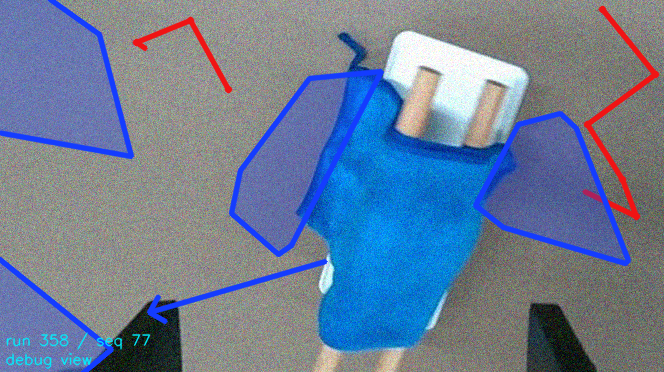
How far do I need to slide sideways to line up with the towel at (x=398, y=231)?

15 mm to the right

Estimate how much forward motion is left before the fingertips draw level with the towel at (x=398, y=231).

198 mm

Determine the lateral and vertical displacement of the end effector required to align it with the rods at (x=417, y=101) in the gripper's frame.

25 mm to the right, then 55 mm up

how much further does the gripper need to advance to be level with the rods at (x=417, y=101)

183 mm

